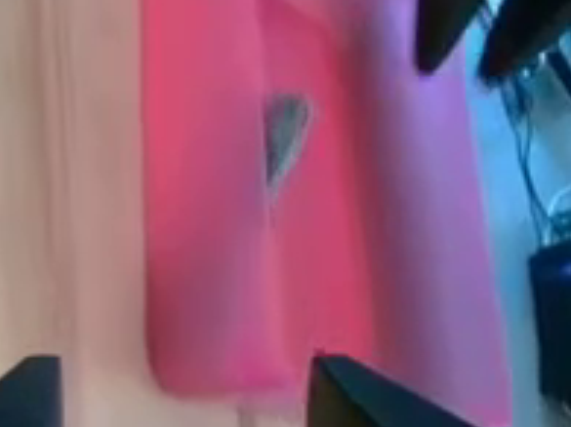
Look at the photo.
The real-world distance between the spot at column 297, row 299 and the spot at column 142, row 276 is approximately 108 millimeters.
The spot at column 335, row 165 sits 540 millimeters from the camera.
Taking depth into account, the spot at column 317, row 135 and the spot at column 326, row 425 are 441 millimeters apart.
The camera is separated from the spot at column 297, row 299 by 474 millimeters.
